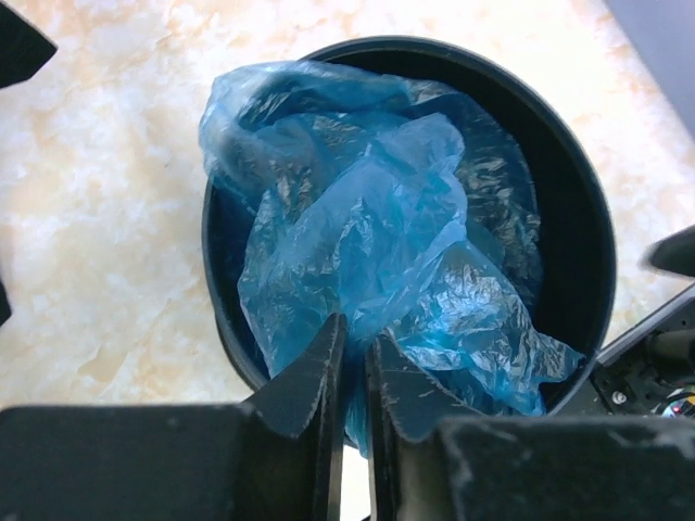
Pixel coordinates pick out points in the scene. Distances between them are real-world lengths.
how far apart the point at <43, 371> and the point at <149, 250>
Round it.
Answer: ~14 centimeters.
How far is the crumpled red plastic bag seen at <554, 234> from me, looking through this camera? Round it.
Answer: Not in the image.
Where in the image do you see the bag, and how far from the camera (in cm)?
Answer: <377, 216>, 15 centimeters
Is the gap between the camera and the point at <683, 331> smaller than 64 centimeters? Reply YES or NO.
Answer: YES.
